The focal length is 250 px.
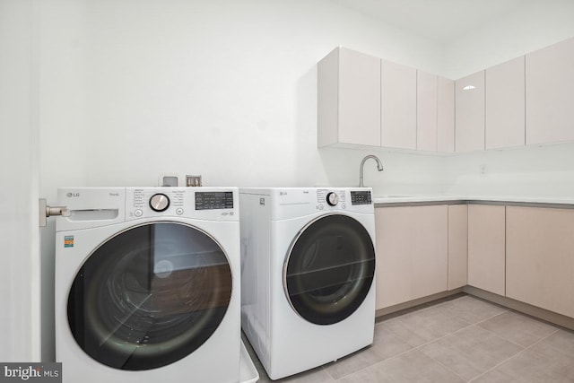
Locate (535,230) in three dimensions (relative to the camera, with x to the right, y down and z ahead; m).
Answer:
(1.74, 0.27, 1.77)

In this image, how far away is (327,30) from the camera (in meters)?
2.23

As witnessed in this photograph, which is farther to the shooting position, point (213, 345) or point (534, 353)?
point (534, 353)

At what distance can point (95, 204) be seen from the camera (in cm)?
96

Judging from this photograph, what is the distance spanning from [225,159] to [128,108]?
66 centimetres

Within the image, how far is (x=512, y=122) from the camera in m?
2.14

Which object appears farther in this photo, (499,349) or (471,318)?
(471,318)

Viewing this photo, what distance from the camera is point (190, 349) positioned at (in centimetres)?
106

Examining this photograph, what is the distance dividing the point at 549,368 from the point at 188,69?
2.70 m

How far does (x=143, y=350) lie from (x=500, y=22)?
376cm

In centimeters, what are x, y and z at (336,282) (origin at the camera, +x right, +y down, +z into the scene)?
(26, 48, 133)

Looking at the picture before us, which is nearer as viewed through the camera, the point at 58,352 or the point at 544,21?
the point at 58,352

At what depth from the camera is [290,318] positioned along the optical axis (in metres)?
1.21

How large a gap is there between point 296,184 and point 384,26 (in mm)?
1859

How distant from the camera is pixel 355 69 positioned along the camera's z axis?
1.96 m

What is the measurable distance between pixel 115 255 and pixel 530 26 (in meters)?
3.55

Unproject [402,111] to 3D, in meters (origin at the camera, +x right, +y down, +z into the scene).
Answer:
(0.99, -0.69, 2.18)

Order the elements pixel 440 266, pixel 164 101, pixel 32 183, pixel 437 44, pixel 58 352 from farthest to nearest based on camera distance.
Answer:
1. pixel 437 44
2. pixel 440 266
3. pixel 164 101
4. pixel 58 352
5. pixel 32 183

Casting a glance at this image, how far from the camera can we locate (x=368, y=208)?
1.43 meters

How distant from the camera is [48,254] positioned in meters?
1.12

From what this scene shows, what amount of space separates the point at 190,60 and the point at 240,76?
0.35 meters

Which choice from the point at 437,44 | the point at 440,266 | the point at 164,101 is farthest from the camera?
the point at 437,44

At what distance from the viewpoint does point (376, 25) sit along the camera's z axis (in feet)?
8.09
